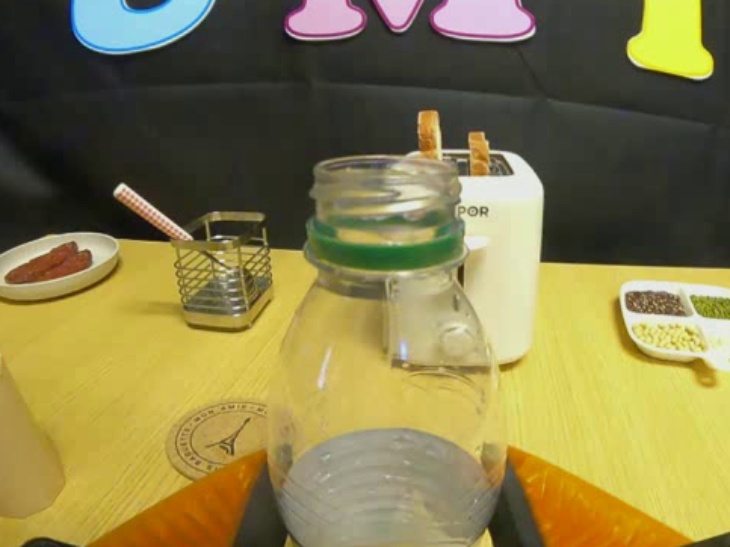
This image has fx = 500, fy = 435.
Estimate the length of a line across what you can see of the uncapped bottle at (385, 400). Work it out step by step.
Actual span: about 4.8 cm
Opposite edges: (277, 400), (498, 400)
Span in the image = 498 - 277 = 221 px
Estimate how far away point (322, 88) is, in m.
0.650
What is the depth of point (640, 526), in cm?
8.6
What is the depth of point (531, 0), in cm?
58.4
